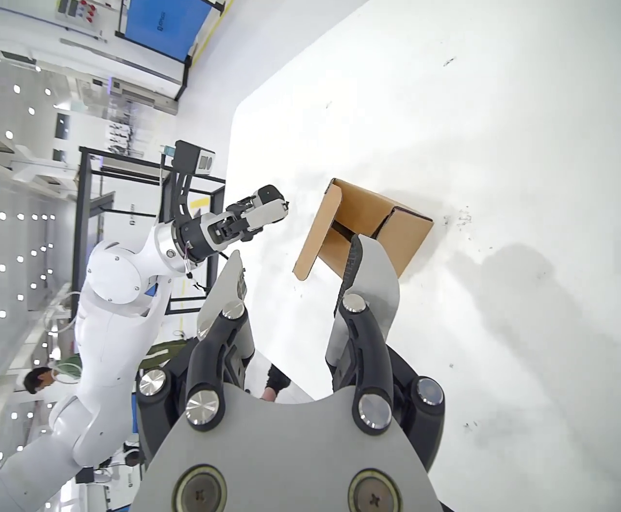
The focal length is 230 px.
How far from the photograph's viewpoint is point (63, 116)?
10.825ft

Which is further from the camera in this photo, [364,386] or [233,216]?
[233,216]

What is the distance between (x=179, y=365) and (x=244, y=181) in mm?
588

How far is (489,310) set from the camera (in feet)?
0.64

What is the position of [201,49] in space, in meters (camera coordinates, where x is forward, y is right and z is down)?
(2.617, -1.055, -2.367)

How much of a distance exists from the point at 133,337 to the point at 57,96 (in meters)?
5.09

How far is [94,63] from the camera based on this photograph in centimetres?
222.7

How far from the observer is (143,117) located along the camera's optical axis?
11.590ft

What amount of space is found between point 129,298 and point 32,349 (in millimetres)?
4697

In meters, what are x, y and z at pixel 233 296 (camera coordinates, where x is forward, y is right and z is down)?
(0.097, -0.025, 0.019)

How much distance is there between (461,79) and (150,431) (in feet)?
1.13

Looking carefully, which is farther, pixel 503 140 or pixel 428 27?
pixel 428 27

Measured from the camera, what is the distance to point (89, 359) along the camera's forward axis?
1.044 ft

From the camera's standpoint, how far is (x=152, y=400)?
0.07 metres

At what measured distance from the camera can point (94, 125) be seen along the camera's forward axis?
349.9cm

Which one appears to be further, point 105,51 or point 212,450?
point 105,51

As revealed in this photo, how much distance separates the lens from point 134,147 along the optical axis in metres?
3.70
